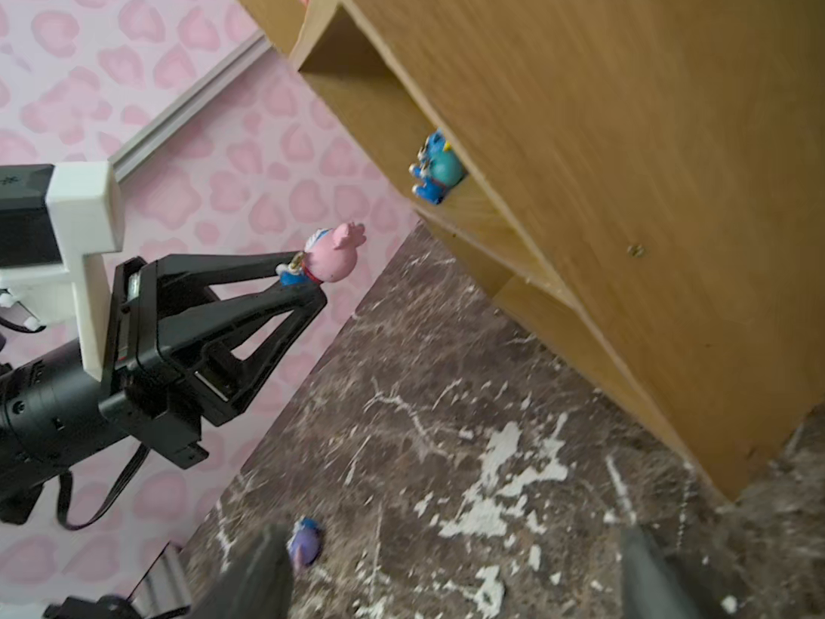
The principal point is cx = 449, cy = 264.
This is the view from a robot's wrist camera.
Q: What are the components, in centimeters, of the vector that starts at the fingertips and ends at the pink toy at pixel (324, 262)? Use camera axes x right, y down, z forward.
A: (-6.9, -5.3, 17.5)
